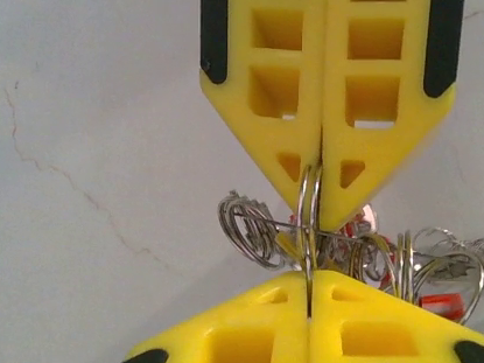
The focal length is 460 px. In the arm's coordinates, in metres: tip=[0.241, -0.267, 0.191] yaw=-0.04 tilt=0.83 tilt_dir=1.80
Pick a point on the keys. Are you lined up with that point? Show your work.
Keys: pixel (430, 272)
Spot straight below the gripper: (400, 290)
Gap right in the image ~ 0.018 m
Gap up in the image ~ 0.009 m
Image right, in the arm's axes = (cos(yaw), sin(yaw)) = (cos(-0.04), sin(-0.04)) = (0.999, -0.040)
Image up, in the arm's axes = (-sin(yaw), cos(yaw)) = (0.040, 0.999)
Move = gap right * image right + gap up * image up = 0.018 * (0.999, -0.040) + 0.009 * (0.040, 0.999) = (0.018, 0.008) m
Target = tip + move = (0.241, -0.267) + (0.018, 0.008) = (0.259, -0.259) m
Distance to move = sqrt(0.018**2 + 0.008**2) = 0.01970 m
Lined up (within 0.02 m)? 0.01970 < 0.02, so yes
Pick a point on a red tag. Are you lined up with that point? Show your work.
Red tag: pixel (442, 302)
Spot straight below the gripper: (400, 290)
Gap right in the image ~ 0.022 m
Gap up in the image ~ -0.006 m
Image right, in the arm's axes = (cos(yaw), sin(yaw)) = (cos(-0.04), sin(-0.04)) = (0.999, -0.040)
Image up, in the arm's axes = (-sin(yaw), cos(yaw)) = (0.040, 0.999)
Move = gap right * image right + gap up * image up = 0.022 * (0.999, -0.040) + (-0.006) * (0.040, 0.999) = (0.022, -0.007) m
Target = tip + move = (0.241, -0.267) + (0.022, -0.007) = (0.263, -0.274) m
Distance to move = sqrt(0.022**2 + (-0.007)**2) = 0.023 m
Lined up (within 0.02 m)? 0.023 >= 0.02, so no
